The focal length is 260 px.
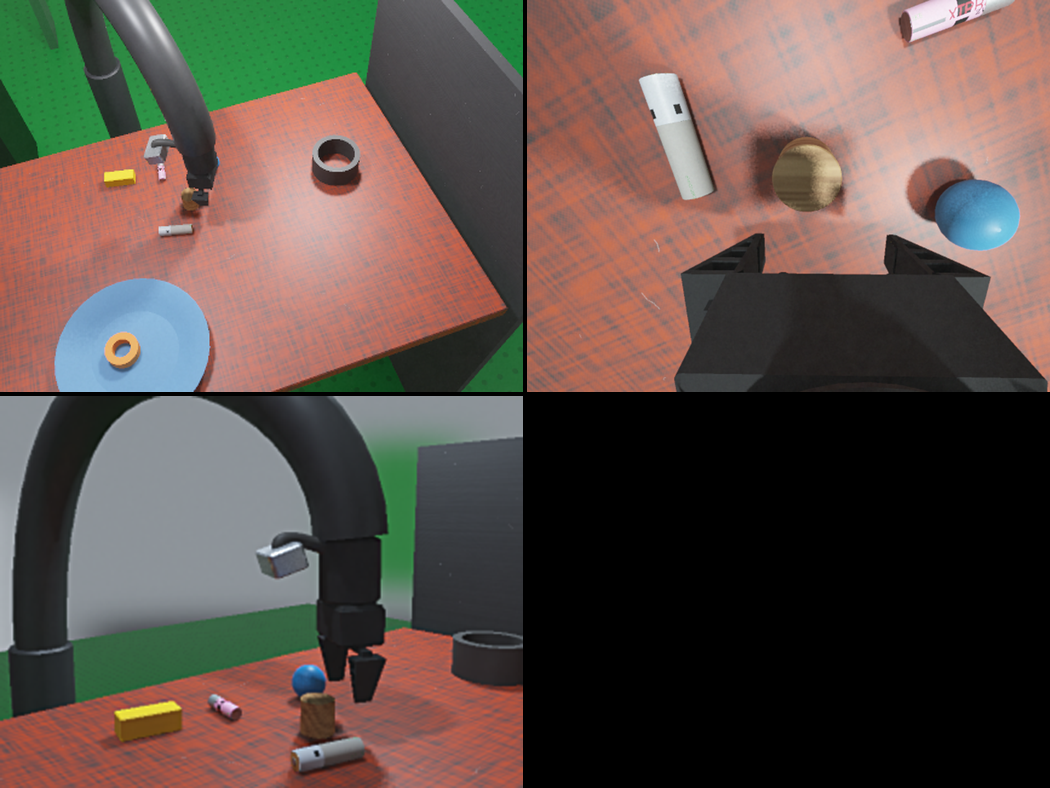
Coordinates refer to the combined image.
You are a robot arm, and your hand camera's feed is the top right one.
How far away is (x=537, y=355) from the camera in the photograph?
22.2 centimetres

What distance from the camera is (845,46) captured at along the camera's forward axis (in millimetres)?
138

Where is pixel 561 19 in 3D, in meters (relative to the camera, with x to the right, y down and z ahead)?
(-0.117, -0.091, 0.144)

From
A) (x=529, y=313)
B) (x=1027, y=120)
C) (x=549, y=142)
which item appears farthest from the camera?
(x=529, y=313)

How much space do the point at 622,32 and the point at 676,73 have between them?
0.105ft

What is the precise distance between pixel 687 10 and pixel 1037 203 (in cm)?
23.3

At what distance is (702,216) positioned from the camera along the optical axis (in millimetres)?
175

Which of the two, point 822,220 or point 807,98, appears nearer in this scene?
point 807,98

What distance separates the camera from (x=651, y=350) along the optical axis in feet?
0.705

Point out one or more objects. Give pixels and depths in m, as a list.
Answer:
- ball (977, 215): 0.126 m
- cylinder (806, 175): 0.127 m
- battery (677, 134): 0.141 m

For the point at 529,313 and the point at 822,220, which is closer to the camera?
the point at 822,220

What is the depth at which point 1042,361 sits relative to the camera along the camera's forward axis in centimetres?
19.9

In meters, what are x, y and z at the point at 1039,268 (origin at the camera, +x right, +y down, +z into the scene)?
(0.175, 0.051, 0.173)

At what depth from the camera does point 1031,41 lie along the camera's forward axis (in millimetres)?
131

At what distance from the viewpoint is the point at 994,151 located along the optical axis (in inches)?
5.91

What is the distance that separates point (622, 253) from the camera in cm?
18.7

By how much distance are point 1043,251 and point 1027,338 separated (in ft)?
0.253

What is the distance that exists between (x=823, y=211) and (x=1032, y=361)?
0.214 metres
